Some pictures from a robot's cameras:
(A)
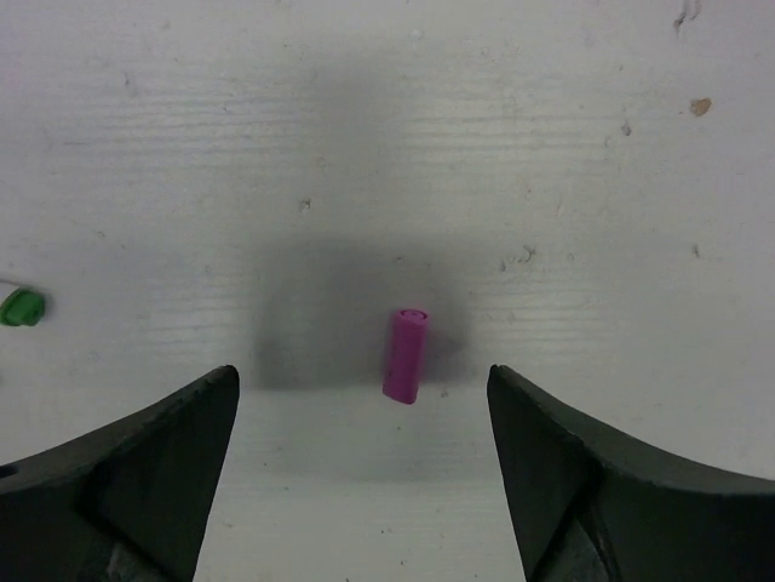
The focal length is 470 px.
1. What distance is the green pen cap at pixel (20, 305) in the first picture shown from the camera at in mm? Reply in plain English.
Along the camera's viewing axis, the green pen cap at pixel (20, 305) in the first picture shown is 147 millimeters out.
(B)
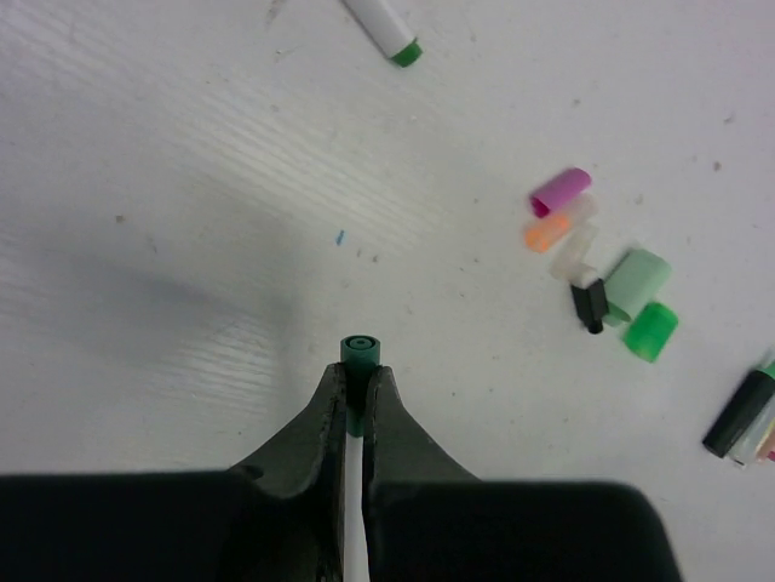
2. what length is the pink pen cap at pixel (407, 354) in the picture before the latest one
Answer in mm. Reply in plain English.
The object referred to as the pink pen cap at pixel (407, 354) in the picture before the latest one is roughly 33 millimeters long.
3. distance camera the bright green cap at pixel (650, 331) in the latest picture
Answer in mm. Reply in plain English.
The bright green cap at pixel (650, 331) in the latest picture sits 285 millimeters from the camera.
